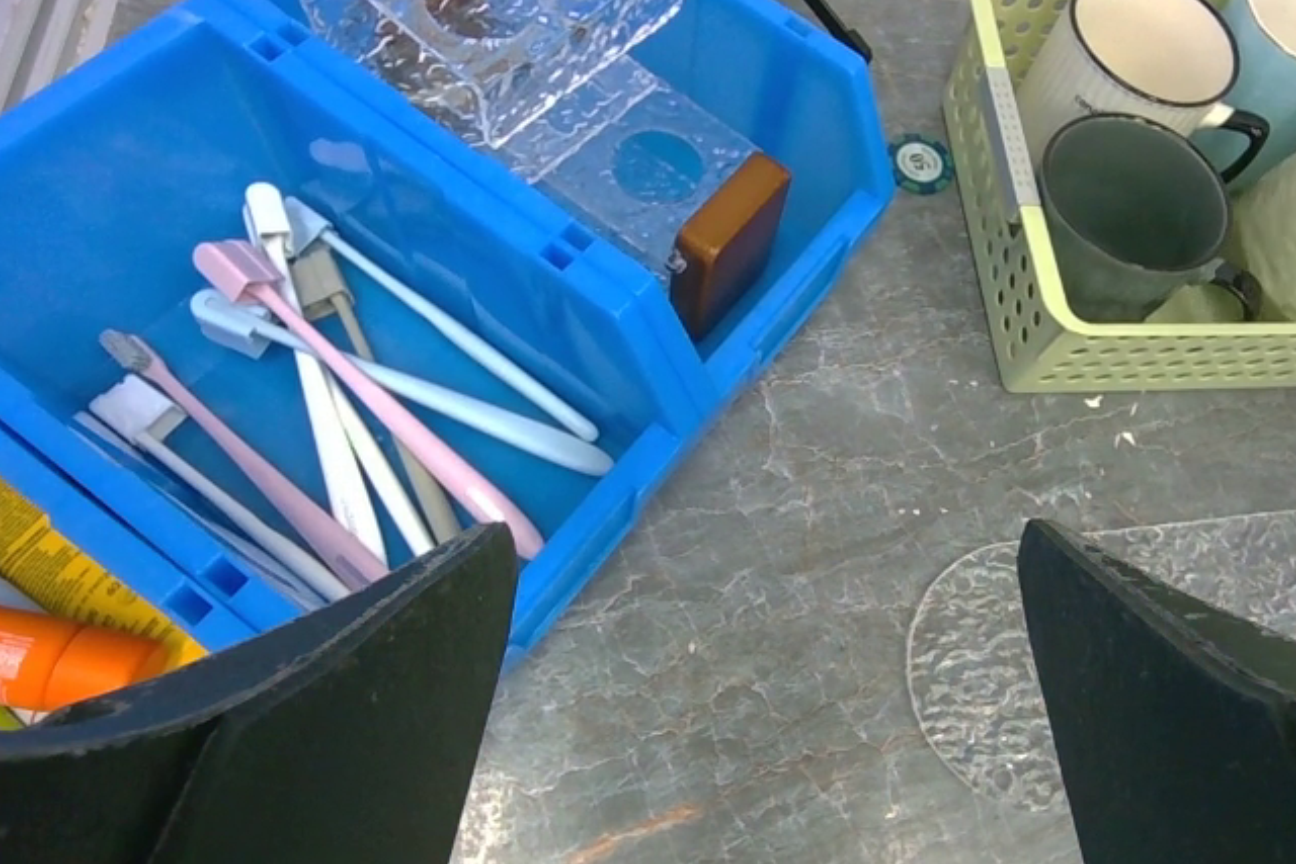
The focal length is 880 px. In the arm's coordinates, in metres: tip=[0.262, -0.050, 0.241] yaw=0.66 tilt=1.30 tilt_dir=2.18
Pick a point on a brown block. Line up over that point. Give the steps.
Brown block: at (725, 239)
Where the gripper would land: (679, 704)
Gap right in the image ~ 0.007 m
Gap up in the image ~ 0.173 m
Image right, in the arm's axes = (cos(yaw), sin(yaw)) = (cos(0.66), sin(0.66)) = (0.790, 0.613)
Image up, in the arm's axes = (-sin(yaw), cos(yaw)) = (-0.613, 0.790)
Move = gap right * image right + gap up * image up = 0.007 * (0.790, 0.613) + 0.173 * (-0.613, 0.790) = (-0.101, 0.141) m
Goal = tip + move = (0.262, -0.050) + (-0.101, 0.141) = (0.161, 0.091) m
Length of the move = sqrt((-0.101)**2 + 0.141**2) = 0.173 m
Lined up to begin with (within 0.02 m)? 0.173 >= 0.02, so no
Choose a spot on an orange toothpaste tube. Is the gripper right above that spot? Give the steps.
Orange toothpaste tube: at (29, 654)
Where the gripper would land: (679, 704)
Gap right in the image ~ -0.207 m
Gap up in the image ~ 0.005 m
Image right, in the arm's axes = (cos(yaw), sin(yaw)) = (cos(0.66), sin(0.66)) = (0.790, 0.613)
Image up, in the arm's axes = (-sin(yaw), cos(yaw)) = (-0.613, 0.790)
Move = gap right * image right + gap up * image up = -0.207 * (0.790, 0.613) + 0.005 * (-0.613, 0.790) = (-0.167, -0.123) m
Goal = tip + move = (0.262, -0.050) + (-0.167, -0.123) = (0.095, -0.173) m
Length of the move = sqrt((-0.167)**2 + (-0.123)**2) = 0.207 m
Lined up (within 0.02 m)? 0.207 >= 0.02, so no
